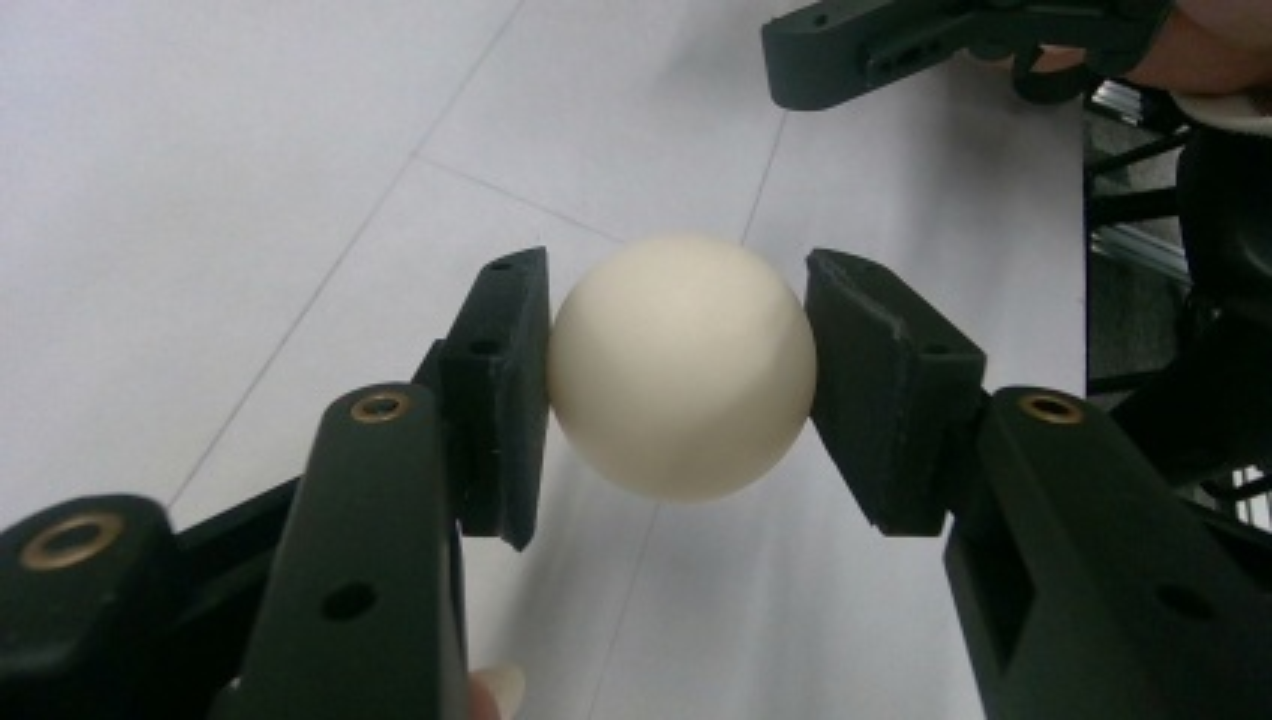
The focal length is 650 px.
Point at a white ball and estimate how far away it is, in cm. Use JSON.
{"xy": [682, 355], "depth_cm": 7.5}
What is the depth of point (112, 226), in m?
0.15
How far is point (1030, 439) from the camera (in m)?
0.07
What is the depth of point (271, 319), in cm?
14.8
